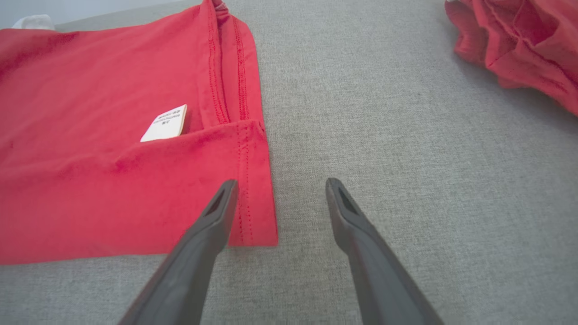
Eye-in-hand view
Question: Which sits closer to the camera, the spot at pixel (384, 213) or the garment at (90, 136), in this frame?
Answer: the spot at pixel (384, 213)

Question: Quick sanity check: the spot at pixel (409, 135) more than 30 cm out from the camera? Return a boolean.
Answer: false

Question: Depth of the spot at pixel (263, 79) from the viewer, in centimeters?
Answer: 17.8 cm

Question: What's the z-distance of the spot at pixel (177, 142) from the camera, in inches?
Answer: 5.6 in

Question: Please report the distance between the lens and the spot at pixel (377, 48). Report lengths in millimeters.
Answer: 193 mm

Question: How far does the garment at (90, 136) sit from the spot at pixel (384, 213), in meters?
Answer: 0.220 m

